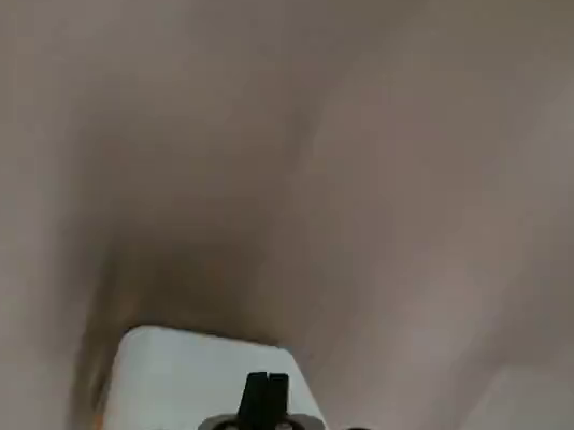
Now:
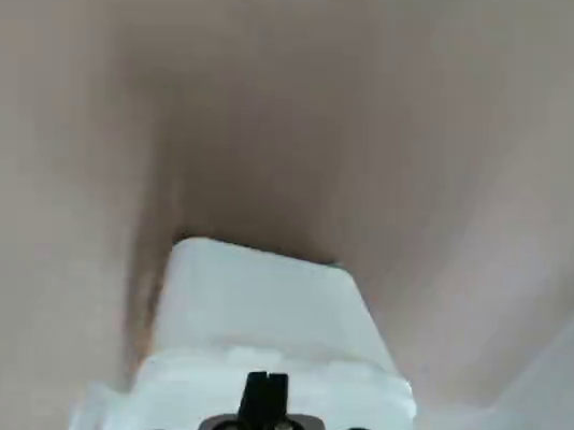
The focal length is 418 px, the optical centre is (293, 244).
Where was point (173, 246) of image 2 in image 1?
[123, 336]
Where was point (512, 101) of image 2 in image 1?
[418, 202]
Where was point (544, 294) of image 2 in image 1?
[466, 359]
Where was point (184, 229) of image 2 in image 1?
[133, 321]
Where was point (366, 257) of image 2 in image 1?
[305, 336]
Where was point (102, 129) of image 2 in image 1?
[58, 235]
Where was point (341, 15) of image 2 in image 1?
[273, 140]
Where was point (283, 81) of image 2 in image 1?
[225, 191]
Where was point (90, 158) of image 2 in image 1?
[44, 260]
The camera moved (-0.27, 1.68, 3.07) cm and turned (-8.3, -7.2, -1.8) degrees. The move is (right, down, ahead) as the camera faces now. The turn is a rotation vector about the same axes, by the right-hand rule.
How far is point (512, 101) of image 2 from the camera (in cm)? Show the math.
Match in image 1: (418, 202)
Lens distortion: small
Without the rotation = (418, 202) rotated by (8.3, 7.2, 1.8) degrees = (484, 141)
Shift in y = 141 - 101 = 40 px
Pixels from centre = 141 - 244 = -103 px
Depth = (focal length * move down - pixels from centre * move ahead) / shift = (418 * 1.68 - (-103) * 3.07) / 40 = (702.24 - (-316.21)) / 40 = 1018.45 / 40 = 25.5 cm
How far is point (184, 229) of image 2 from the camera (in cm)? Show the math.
Match in image 1: (133, 321)
Lens distortion: small
Without the rotation = (133, 321) rotated by (8.3, 7.2, 1.8) degrees = (191, 254)
Shift in y = 254 - 229 = 25 px
Pixels from centre = 254 - 244 = 10 px
Depth = (focal length * move down - pixels from centre * move ahead) / shift = (418 * 1.68 - 10 * 3.07) / 25 = (702.24 - 30.7) / 25 = 671.54 / 25 = 26.9 cm
